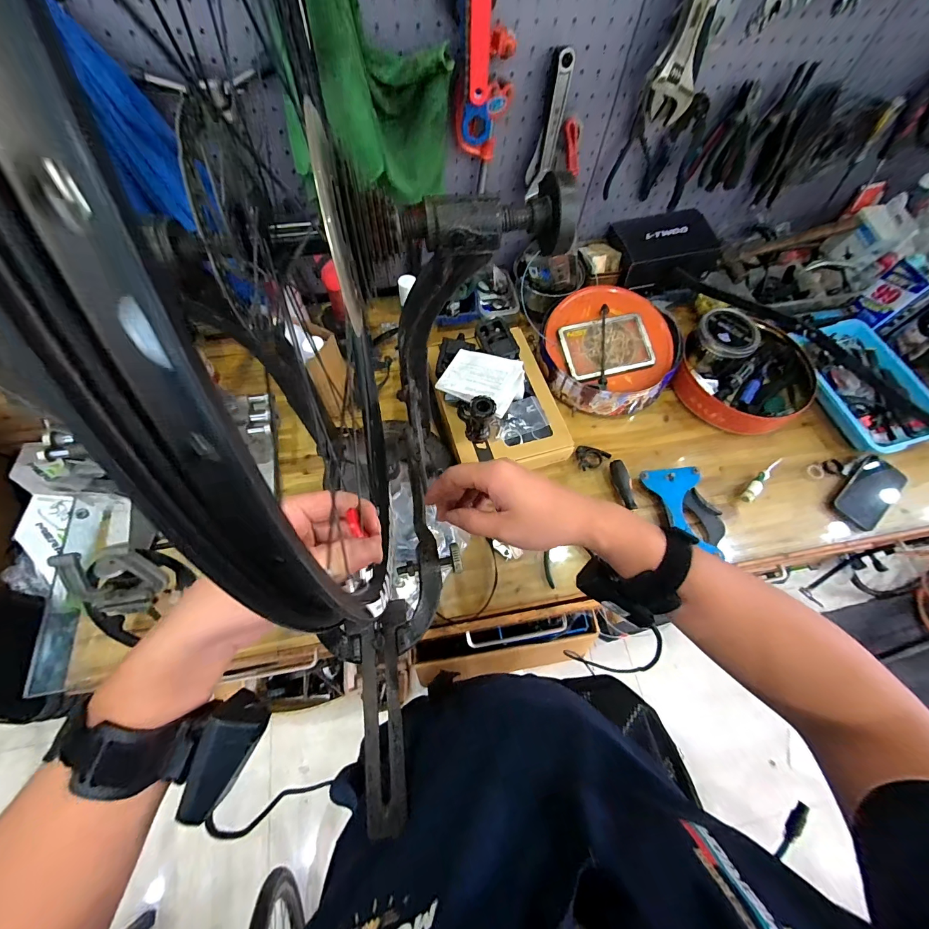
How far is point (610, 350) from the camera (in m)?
0.793
